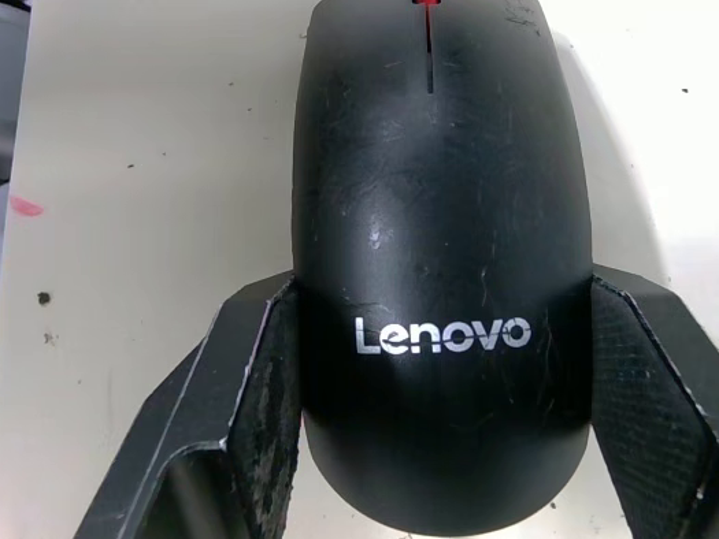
Work out which of the spot at column 54, row 402 and the mouse cover at column 438, row 240 is closer to the camera.
Answer: The mouse cover at column 438, row 240 is closer.
How far is the spot at column 411, row 319 from where the picture was taken?
Answer: Roughly 7.9 cm.
Check whether the distance from the camera to the spot at column 697, row 365 exceeds 20 cm.
Answer: no
